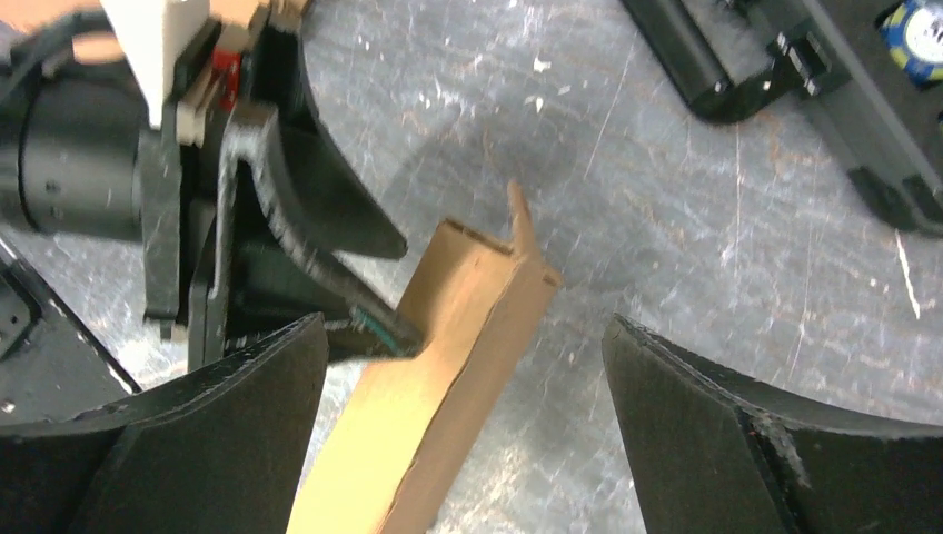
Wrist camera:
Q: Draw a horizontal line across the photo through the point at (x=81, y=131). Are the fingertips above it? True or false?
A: false
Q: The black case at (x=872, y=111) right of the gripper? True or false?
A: true
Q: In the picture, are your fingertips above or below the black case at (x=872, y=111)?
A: below
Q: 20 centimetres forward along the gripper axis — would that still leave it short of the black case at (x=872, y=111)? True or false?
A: false
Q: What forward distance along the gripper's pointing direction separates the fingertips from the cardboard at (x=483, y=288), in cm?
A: about 4 centimetres
